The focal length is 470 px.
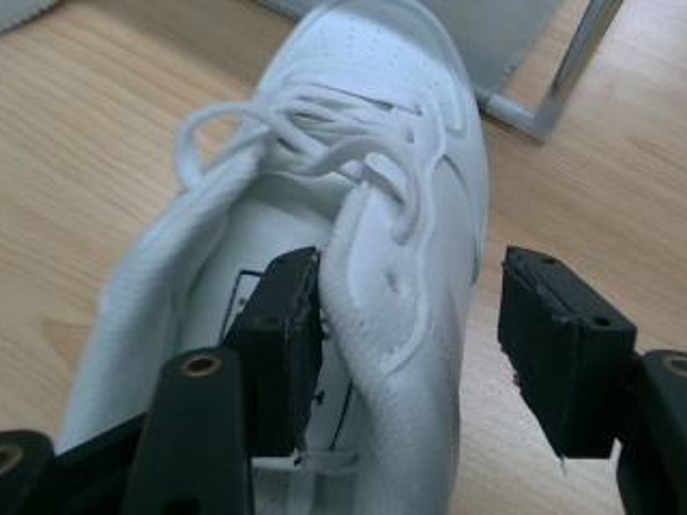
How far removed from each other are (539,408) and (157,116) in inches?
9.00

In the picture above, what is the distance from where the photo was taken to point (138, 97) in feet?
0.810

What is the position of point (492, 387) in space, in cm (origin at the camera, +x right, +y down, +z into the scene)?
(5.9, 5.2, 18.2)

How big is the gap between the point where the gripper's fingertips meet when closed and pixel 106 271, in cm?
14.9

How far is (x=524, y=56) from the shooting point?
0.851 ft

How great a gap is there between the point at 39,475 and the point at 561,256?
20.5 cm

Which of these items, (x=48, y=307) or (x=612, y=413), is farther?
(x=48, y=307)

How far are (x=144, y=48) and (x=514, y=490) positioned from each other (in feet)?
0.920

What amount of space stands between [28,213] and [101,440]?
19.4cm

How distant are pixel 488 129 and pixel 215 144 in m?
0.138

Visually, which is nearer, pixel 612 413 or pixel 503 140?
pixel 612 413

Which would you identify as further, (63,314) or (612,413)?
(63,314)

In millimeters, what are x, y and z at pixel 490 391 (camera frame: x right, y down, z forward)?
(58, 53, 181)

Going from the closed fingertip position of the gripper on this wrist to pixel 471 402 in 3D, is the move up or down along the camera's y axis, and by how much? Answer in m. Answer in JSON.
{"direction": "down", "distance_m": 0.050}

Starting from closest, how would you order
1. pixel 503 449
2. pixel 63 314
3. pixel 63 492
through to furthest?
pixel 63 492 → pixel 503 449 → pixel 63 314

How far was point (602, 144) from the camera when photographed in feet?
0.767

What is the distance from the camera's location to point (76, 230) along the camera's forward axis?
21.3cm

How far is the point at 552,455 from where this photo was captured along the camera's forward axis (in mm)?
171

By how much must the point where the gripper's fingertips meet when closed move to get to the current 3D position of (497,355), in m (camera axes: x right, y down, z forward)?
(0.047, 0.034, 0.076)

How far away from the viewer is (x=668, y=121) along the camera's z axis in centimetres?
24.1

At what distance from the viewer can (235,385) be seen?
64mm

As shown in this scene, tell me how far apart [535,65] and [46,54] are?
269 mm

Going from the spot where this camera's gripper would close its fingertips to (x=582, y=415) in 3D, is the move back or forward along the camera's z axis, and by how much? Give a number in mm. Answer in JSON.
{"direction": "back", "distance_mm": 41}

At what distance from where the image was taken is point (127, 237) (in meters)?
0.212

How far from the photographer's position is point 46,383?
185mm

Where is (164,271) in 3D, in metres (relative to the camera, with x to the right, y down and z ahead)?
(-0.036, 0.003, 0.097)

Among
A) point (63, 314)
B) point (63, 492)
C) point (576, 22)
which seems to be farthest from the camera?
point (576, 22)
